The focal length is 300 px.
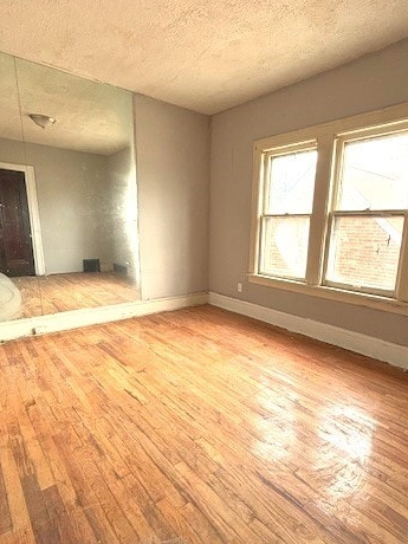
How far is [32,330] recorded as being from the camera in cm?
335

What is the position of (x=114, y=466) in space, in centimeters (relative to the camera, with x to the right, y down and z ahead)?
(-44, 98, 146)

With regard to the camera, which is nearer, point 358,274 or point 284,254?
point 358,274

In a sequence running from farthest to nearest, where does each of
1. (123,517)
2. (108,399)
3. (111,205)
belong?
(111,205) > (108,399) > (123,517)

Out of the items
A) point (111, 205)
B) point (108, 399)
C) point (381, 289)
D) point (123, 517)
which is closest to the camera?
point (123, 517)

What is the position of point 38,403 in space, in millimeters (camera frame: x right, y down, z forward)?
(-1090, 893, 2037)

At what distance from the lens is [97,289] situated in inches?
152

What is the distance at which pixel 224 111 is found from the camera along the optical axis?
4163 mm

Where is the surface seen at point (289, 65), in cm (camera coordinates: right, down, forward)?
(82, -192, 290)

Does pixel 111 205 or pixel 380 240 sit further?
pixel 111 205

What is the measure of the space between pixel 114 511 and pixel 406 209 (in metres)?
2.86

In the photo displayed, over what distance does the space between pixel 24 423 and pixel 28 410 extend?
0.14 m

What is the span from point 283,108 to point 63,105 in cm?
235

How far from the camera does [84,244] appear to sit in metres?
3.73

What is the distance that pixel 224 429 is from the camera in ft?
5.58

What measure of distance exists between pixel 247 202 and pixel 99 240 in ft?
6.23

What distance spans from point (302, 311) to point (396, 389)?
1.33 meters

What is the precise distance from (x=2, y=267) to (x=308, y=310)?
3238mm

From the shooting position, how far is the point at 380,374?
2322 mm

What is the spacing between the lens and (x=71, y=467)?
1467mm

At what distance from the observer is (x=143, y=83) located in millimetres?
3473

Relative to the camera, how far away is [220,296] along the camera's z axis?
445cm
